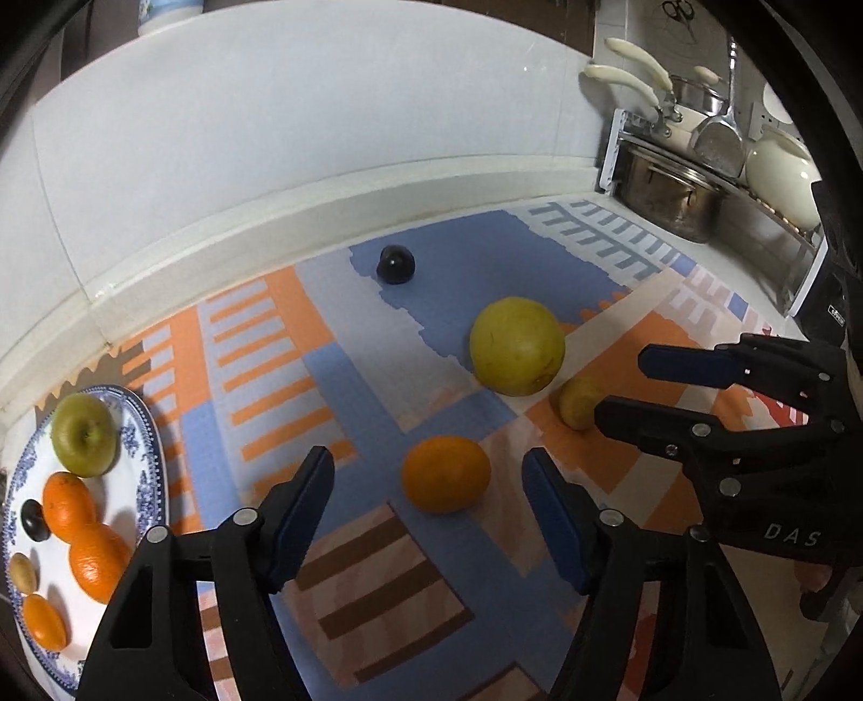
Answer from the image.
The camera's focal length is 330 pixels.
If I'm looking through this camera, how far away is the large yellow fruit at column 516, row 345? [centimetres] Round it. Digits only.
15
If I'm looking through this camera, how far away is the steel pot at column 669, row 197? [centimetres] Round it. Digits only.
36
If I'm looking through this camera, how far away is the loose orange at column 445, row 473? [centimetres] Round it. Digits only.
12
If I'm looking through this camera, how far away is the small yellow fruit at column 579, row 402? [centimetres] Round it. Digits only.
15
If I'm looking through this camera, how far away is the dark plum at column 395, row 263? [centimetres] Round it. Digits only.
23
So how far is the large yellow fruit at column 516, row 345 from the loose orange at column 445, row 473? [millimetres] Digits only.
66
